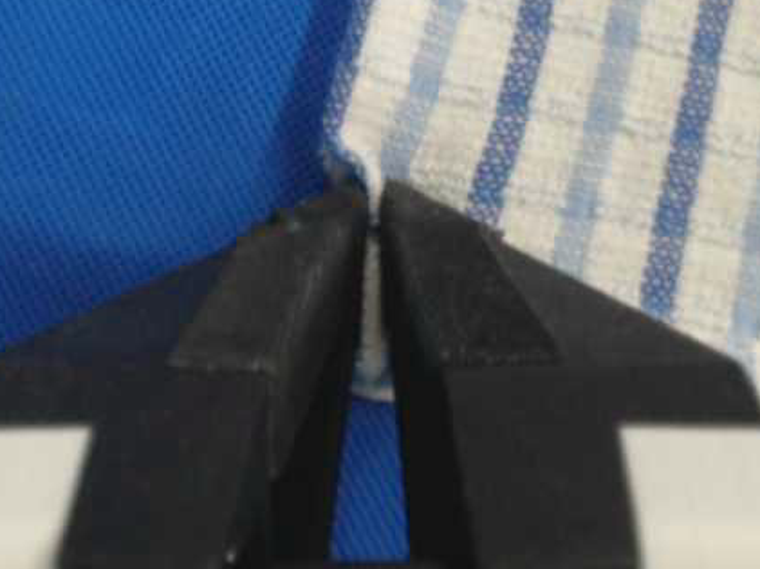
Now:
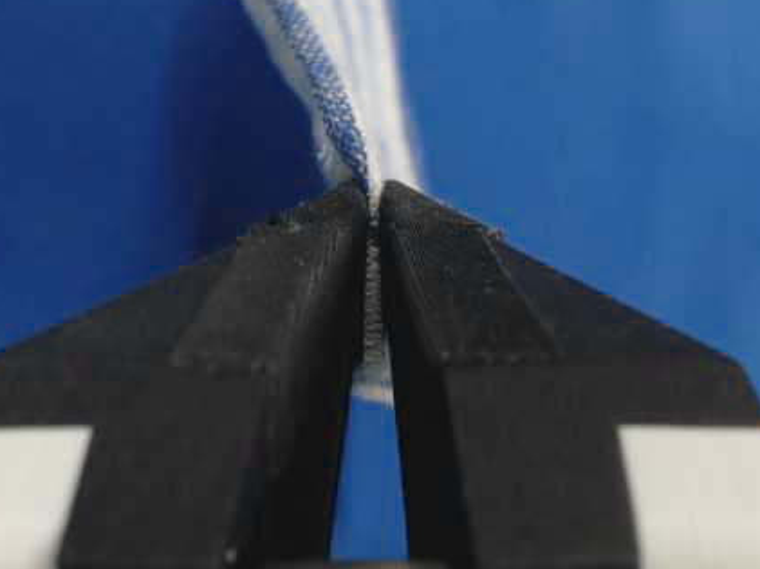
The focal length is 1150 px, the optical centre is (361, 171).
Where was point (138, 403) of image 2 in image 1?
on the gripper
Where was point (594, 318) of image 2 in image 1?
on the gripper
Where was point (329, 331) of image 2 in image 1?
on the gripper
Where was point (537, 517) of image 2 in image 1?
on the gripper
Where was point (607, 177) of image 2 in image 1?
out of view
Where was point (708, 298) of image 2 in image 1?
out of view
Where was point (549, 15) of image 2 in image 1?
out of view
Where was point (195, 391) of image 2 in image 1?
on the gripper
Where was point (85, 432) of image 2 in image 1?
on the gripper
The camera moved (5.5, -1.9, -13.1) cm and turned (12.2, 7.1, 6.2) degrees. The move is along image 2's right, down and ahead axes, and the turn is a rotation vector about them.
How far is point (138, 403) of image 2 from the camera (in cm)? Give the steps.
Same point in image 1: it moves with the camera, so can't triangulate
Depth: about 8.9 cm
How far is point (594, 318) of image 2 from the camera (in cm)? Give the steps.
Same point in image 1: it moves with the camera, so can't triangulate
Depth: about 10.4 cm
